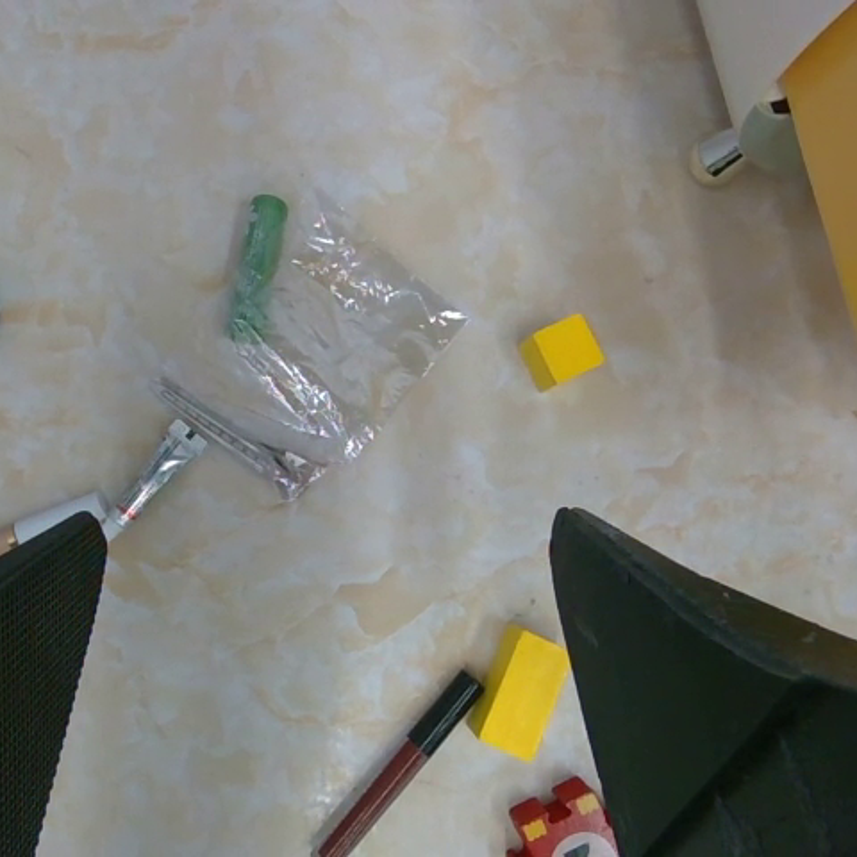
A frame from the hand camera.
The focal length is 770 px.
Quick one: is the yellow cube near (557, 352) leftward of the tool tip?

No

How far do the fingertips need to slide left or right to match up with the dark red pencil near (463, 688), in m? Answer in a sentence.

The side offset from the fingertips to the dark red pencil near (463, 688) works out to 0.059 metres to the right.

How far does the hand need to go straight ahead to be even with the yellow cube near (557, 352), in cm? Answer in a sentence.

Along the gripper's pointing direction, the yellow cube near (557, 352) lies ahead of the fingertips by 16.6 centimetres.

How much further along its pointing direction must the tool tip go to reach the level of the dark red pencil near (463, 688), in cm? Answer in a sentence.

For the fingertips to be even with the dark red pencil near (463, 688), the arm must advance 4.9 centimetres.

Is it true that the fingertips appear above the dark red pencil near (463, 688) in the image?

Yes.

